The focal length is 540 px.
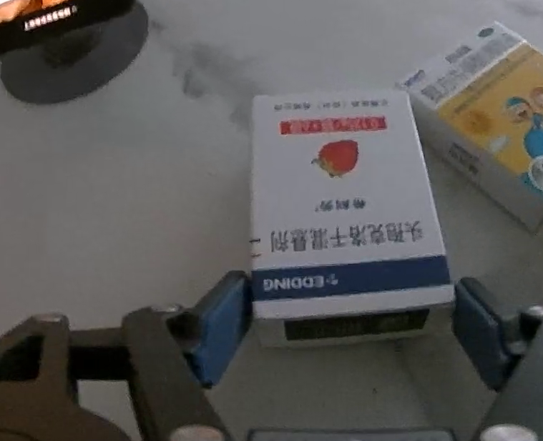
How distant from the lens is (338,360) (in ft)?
0.54

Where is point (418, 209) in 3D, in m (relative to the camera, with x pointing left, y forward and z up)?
(-0.038, 0.136, 0.003)

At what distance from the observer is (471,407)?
0.494 ft

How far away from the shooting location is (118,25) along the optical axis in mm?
253

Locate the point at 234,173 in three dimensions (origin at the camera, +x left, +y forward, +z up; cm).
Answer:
(1.4, 20.2, 1.8)

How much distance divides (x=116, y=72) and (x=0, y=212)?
84 mm

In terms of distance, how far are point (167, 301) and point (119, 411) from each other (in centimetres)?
4.1

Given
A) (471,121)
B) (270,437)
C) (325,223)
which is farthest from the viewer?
(471,121)

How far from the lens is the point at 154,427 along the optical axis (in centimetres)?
6.8

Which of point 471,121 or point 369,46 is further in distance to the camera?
point 369,46

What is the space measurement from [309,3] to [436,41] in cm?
6.6

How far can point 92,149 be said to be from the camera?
0.704 ft

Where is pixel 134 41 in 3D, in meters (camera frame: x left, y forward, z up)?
(0.069, 0.245, 0.085)

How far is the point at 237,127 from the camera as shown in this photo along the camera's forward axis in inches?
8.39

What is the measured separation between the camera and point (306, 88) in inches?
8.64

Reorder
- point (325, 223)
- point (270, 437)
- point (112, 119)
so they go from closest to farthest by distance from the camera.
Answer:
point (270, 437) < point (325, 223) < point (112, 119)

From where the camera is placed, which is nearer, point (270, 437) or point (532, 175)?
point (270, 437)

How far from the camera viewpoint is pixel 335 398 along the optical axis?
15.8 centimetres

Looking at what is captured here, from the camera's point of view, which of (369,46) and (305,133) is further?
(369,46)

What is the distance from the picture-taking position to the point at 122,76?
0.23 metres

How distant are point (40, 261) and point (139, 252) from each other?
4.1 cm

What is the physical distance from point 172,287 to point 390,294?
0.275 ft

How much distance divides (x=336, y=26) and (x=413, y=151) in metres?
0.12
